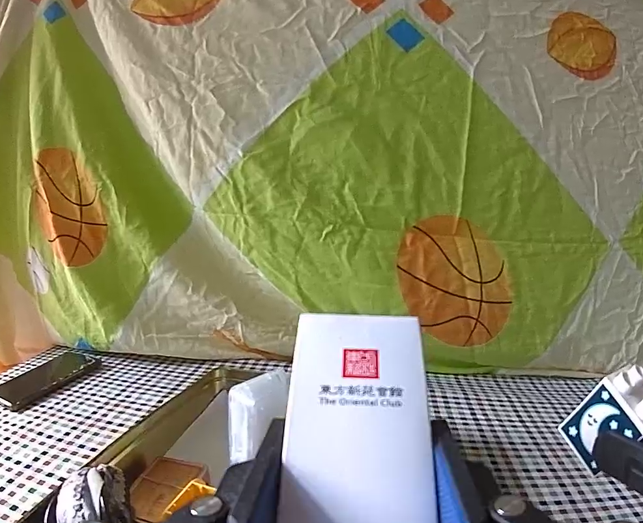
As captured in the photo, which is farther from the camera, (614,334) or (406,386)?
(614,334)

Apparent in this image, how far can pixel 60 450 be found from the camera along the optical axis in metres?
0.261

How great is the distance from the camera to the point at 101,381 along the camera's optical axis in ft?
1.335

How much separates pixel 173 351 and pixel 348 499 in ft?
1.495

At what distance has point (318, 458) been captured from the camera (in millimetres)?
93

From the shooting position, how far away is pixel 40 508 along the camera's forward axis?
136 mm

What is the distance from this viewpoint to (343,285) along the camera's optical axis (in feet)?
1.538

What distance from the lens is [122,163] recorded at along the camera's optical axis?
0.462m

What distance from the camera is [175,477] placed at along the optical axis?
8.69 inches

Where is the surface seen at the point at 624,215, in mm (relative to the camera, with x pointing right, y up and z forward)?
(422, 86, 444)

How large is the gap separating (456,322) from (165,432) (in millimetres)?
352

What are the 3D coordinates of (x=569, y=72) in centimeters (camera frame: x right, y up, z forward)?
(32.8, 28.1, 43.2)

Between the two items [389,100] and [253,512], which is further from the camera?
[389,100]

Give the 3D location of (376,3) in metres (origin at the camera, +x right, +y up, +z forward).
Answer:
(0.060, 0.335, 0.430)

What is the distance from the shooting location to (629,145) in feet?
1.431

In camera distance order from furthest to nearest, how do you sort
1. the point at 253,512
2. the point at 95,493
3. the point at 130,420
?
the point at 130,420 > the point at 95,493 > the point at 253,512

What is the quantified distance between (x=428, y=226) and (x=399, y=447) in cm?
38.5

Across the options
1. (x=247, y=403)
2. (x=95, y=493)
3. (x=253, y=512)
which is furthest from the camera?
(x=247, y=403)

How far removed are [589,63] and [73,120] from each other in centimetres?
71.3

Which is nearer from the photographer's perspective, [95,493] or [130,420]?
[95,493]

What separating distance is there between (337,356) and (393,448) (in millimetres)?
33

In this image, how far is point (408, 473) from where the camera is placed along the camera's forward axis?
8.9cm

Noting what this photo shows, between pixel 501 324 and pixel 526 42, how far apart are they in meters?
0.389
